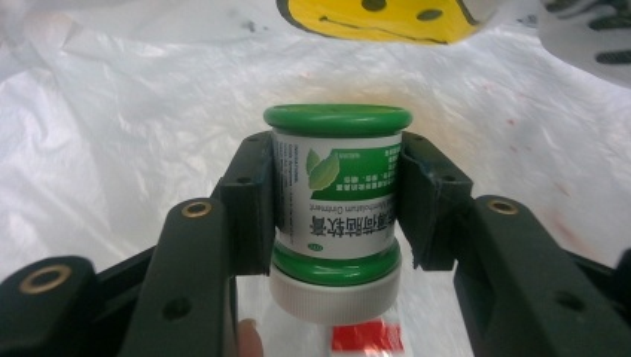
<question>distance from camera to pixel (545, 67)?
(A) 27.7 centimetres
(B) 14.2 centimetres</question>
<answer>(A) 27.7 centimetres</answer>
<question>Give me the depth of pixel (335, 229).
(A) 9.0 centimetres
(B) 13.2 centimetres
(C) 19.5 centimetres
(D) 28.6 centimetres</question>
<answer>(A) 9.0 centimetres</answer>
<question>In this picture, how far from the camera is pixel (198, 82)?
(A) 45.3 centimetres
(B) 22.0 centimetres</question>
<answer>(B) 22.0 centimetres</answer>
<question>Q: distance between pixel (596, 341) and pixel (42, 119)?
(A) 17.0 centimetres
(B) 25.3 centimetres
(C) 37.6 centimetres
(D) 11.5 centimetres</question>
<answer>(B) 25.3 centimetres</answer>
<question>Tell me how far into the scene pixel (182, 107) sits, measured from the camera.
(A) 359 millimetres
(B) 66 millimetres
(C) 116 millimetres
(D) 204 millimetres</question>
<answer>(D) 204 millimetres</answer>
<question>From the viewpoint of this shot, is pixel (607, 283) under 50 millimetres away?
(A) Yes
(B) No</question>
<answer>(B) No</answer>
